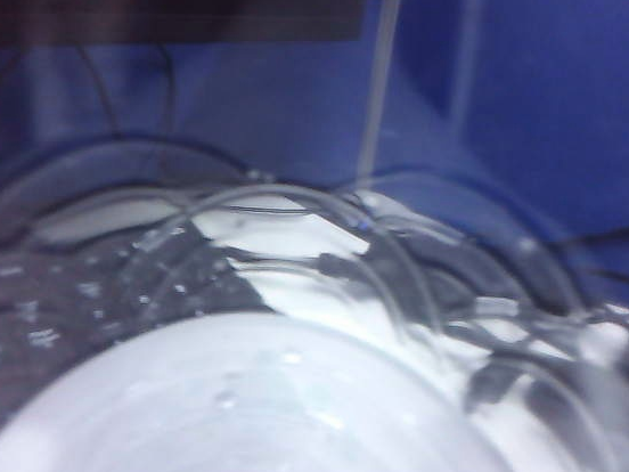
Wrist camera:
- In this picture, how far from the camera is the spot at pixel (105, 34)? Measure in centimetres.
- About 22.1cm from the camera.
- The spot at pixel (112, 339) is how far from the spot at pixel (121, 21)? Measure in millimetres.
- roughly 134mm
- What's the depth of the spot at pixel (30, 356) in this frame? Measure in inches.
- The spot at pixel (30, 356) sits about 7.9in away.
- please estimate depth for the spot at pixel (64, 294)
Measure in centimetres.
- That's 23.2cm.
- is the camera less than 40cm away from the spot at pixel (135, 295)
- Yes
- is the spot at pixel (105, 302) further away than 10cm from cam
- Yes
